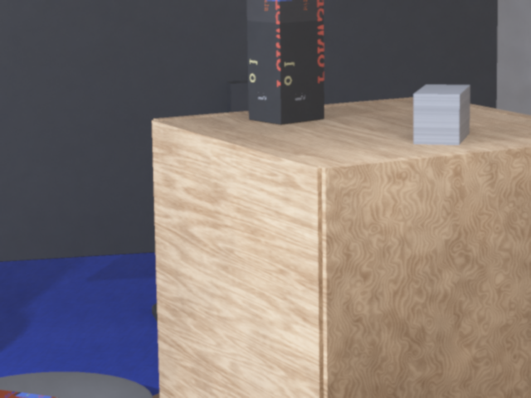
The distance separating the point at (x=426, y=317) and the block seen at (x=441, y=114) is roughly 0.5 feet.
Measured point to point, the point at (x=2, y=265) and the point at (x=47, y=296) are 0.6 feet apart.
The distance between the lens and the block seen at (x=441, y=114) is 4.0 feet.
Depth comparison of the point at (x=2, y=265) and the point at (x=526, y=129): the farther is the point at (x=2, y=265).
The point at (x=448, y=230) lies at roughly 3.8 feet from the camera.
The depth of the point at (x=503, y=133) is 4.1 feet.
